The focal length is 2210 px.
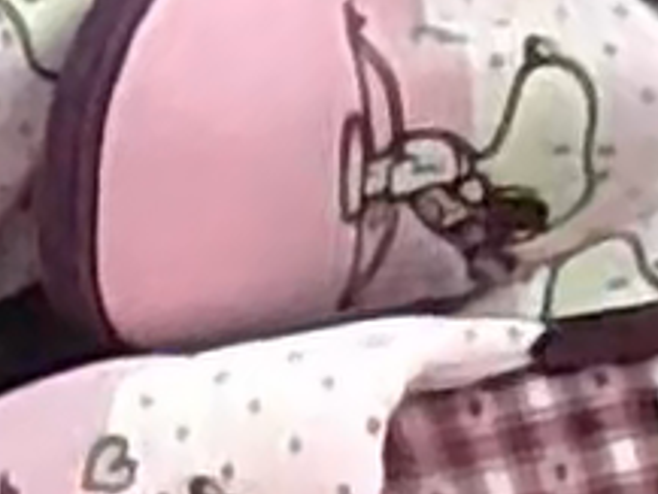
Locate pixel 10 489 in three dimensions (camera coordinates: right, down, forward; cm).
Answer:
(-6.4, 4.9, 44.5)

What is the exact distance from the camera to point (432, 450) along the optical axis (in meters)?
0.467

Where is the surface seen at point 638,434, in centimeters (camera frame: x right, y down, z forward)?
(6.6, 4.0, 46.7)

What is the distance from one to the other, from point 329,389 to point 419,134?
0.261ft

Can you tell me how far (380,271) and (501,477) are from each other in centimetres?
5.5

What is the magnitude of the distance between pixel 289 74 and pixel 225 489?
9.8cm

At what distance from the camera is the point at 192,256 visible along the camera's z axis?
469mm

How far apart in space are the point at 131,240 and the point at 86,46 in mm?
46

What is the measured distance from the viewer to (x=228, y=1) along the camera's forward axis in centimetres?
47.5

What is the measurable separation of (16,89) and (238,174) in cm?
5.1

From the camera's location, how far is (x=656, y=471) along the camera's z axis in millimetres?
464

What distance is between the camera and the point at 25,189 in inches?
19.56

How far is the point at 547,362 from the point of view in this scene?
468 millimetres

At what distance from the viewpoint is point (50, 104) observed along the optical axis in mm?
486

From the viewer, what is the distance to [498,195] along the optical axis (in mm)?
496

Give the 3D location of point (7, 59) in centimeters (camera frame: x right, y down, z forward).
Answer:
(-6.8, -4.0, 47.0)

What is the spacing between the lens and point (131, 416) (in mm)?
441
